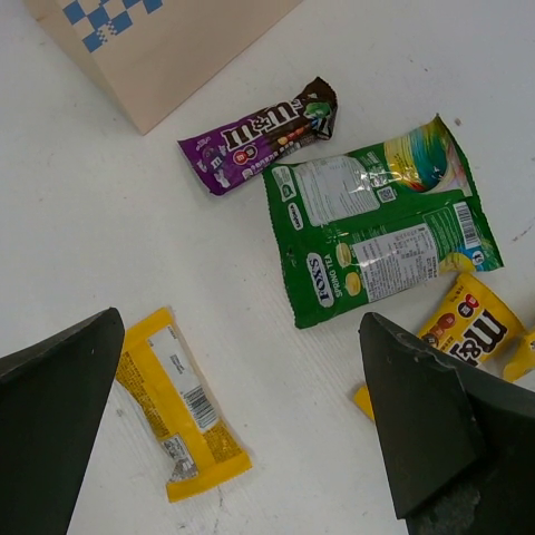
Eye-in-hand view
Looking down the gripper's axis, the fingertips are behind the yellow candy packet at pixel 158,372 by 7 centimetres.
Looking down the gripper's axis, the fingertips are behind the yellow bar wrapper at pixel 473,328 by 10 centimetres.
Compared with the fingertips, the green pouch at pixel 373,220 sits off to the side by 10 centimetres right.
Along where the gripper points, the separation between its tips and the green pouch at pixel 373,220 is 17 centimetres.
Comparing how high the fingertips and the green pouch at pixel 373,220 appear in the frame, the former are lower.
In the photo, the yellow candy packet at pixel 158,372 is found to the left of the gripper.
